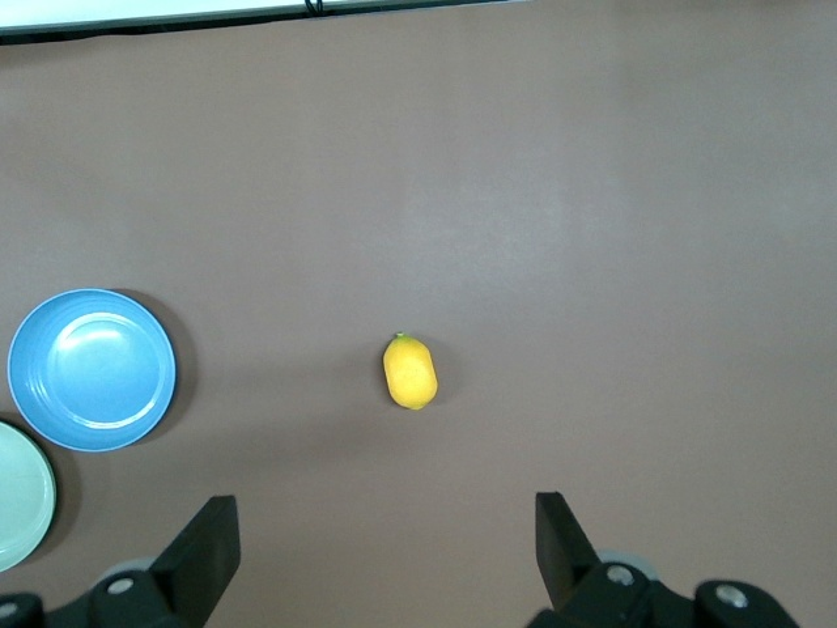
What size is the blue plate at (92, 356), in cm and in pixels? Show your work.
Actual size ≈ 19.5 cm
Edge pixels: (8, 370), (174, 370)
Size in pixels = 174 − 8 = 166 px
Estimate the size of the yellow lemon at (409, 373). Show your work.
Actual size ≈ 9.3 cm
Edge pixels: (399, 332), (418, 409)
Size in pixels = √((418 − 399)² + (409 − 332)²) = 79 px
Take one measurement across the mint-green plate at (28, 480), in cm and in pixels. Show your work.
Actual size ≈ 14.2 cm
Edge pixels: (28, 437), (28, 555)
Size in pixels = 555 − 437 = 118 px
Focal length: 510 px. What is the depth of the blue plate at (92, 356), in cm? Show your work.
Distance from the camera = focal length × actual size ÷ size in pixels = 510 × 19.5 ÷ 166 = 59.9 cm
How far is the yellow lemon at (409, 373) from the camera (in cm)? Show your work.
Distance from the camera = focal length × actual size ÷ size in pixels = 510 × 9.3 ÷ 79 = 60.0 cm
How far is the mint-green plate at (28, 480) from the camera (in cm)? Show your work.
Distance from the camera = focal length × actual size ÷ size in pixels = 510 × 14.2 ÷ 118 = 61.4 cm
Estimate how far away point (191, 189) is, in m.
0.620
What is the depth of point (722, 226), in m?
0.636
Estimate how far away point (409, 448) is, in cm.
64.0
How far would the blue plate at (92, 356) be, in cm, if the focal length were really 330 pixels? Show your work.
Distance from the camera = focal length × actual size ÷ size in pixels = 330 × 19.5 ÷ 166 = 38.8 cm
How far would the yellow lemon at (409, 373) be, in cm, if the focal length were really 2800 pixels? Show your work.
Distance from the camera = focal length × actual size ÷ size in pixels = 2800 × 9.3 ÷ 79 = 329.6 cm
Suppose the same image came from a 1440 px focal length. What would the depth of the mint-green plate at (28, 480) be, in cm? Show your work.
Distance from the camera = focal length × actual size ÷ size in pixels = 1440 × 14.2 ÷ 118 = 173.3 cm
